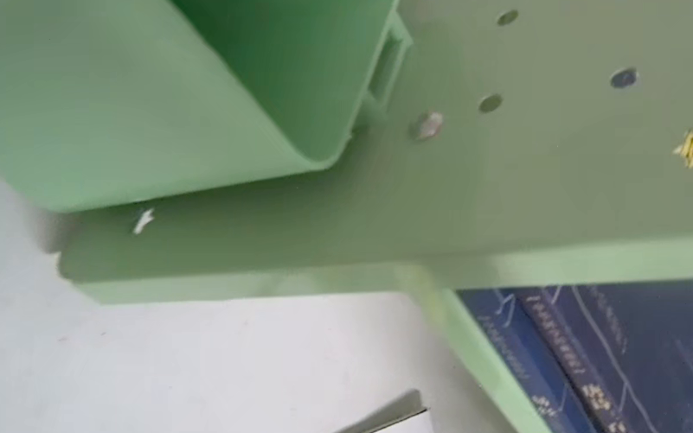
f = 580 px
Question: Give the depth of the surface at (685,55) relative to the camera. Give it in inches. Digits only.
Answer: 4.4

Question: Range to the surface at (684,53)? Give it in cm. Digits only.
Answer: 11.2

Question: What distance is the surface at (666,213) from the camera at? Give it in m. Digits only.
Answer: 0.094

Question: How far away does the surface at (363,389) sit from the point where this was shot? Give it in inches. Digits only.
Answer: 12.5

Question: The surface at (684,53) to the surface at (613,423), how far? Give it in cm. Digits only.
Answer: 10.4

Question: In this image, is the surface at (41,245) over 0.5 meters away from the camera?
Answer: Nope

